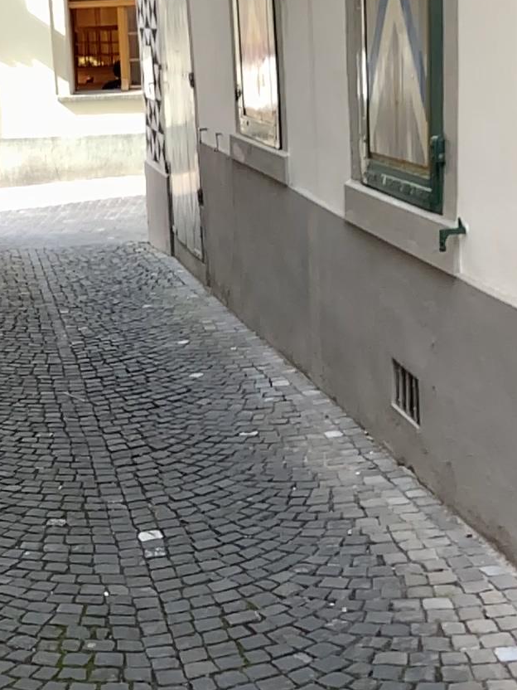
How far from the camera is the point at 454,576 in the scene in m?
3.97

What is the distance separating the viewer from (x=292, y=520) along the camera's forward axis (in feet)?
14.8

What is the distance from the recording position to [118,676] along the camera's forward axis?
3444 mm

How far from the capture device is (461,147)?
4155mm

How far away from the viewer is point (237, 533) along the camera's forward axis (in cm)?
442

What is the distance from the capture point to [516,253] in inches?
149
